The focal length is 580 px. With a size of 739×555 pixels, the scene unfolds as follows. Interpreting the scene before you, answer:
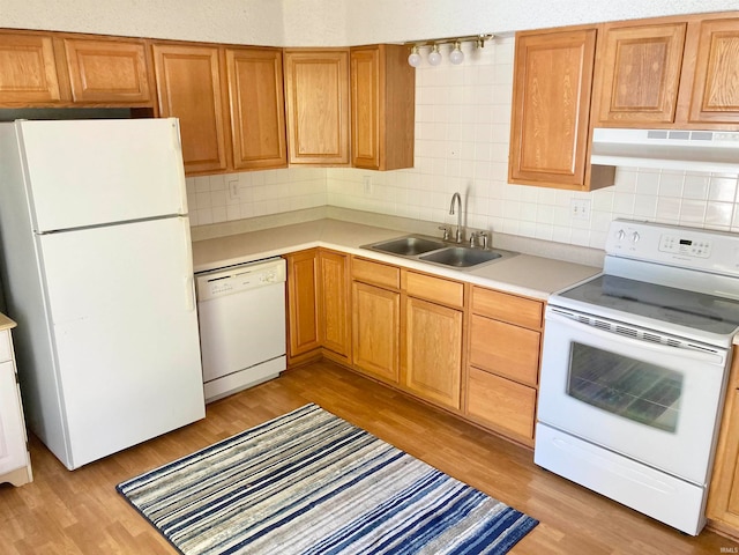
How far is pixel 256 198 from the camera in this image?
13.4ft

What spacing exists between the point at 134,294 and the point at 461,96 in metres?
2.16

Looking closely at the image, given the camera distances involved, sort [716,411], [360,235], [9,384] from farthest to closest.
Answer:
[360,235] > [9,384] > [716,411]

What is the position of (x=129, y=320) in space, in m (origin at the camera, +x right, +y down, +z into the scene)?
(-1.17, 0.21, 2.83)

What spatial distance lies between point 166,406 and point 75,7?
2.01 metres

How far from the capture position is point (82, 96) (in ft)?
9.34

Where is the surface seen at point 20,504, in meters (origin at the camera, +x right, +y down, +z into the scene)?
(-1.60, 1.04, 2.64)

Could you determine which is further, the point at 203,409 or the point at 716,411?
the point at 203,409

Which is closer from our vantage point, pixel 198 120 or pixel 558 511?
pixel 558 511

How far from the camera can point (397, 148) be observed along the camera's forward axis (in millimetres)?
3711

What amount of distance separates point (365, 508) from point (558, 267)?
158 cm

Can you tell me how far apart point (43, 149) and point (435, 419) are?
240 cm

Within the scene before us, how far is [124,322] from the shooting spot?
9.23ft

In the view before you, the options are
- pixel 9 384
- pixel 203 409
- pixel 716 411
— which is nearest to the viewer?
pixel 716 411

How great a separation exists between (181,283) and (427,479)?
1.57m

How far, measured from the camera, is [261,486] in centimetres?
276

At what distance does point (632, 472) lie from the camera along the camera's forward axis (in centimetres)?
248

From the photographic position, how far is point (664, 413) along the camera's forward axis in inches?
92.7

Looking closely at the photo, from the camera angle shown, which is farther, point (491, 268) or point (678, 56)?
point (491, 268)

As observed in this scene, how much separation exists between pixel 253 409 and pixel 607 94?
8.34 feet

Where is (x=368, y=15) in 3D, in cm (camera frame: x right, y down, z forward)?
(0, -154, 340)

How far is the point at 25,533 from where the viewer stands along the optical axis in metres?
2.46

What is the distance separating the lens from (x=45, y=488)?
2.76m
